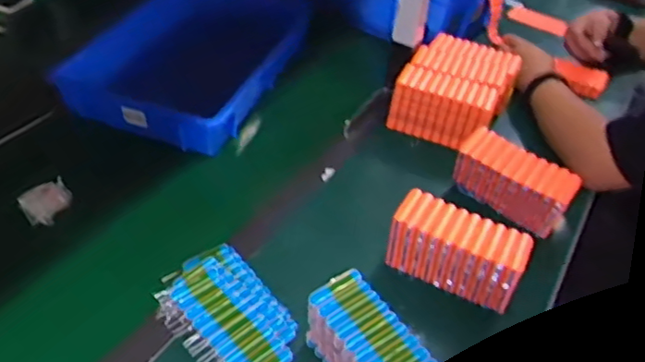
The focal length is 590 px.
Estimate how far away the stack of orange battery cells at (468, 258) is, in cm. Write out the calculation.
Endpoints: (391, 221), (523, 275)
True size: about 17.6 cm
Apparent size = sqrt((523 - 391)^2 + (275 - 221)^2) = 143 px
Distance from the camera = focal length * true size / apparent size = 590 * 17.6 / 143 = 72.6 cm
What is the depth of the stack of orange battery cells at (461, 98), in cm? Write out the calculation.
Endpoints: (398, 76), (504, 108)
True size: about 19.6 cm
Apparent size = sqrt((504 - 398)^2 + (108 - 76)^2) = 111 px
Distance from the camera = focal length * true size / apparent size = 590 * 19.6 / 111 = 104.2 cm
